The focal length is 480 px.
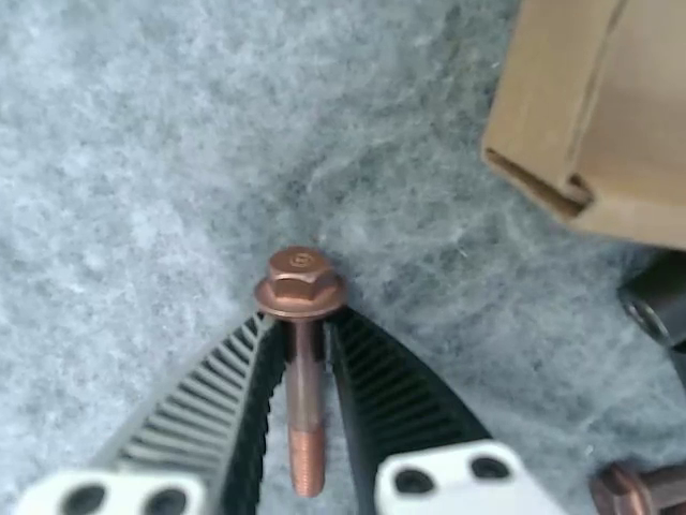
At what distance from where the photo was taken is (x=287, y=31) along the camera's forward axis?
0.097 meters

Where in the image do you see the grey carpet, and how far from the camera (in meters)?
(129, 129), 0.103 meters

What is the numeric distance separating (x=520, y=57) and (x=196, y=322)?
0.301 feet

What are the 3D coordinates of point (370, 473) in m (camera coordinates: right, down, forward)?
(0.005, 0.034, 0.079)

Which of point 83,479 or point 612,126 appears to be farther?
point 612,126

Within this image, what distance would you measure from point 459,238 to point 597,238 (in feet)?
0.106

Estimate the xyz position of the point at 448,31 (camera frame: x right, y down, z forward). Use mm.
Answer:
(21, -46, 97)

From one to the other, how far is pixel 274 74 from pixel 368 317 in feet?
0.199

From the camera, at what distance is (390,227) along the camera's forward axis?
0.113 m

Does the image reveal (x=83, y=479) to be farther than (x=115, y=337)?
No

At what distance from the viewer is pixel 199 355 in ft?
0.333

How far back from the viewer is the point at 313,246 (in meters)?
0.115

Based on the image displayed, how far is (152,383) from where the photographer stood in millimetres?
127

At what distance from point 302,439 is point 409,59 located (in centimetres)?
9.5

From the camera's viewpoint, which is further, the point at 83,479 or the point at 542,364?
the point at 542,364

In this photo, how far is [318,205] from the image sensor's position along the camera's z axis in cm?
11.1

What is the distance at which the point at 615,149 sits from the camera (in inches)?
4.13

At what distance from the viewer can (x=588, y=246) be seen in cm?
11.5
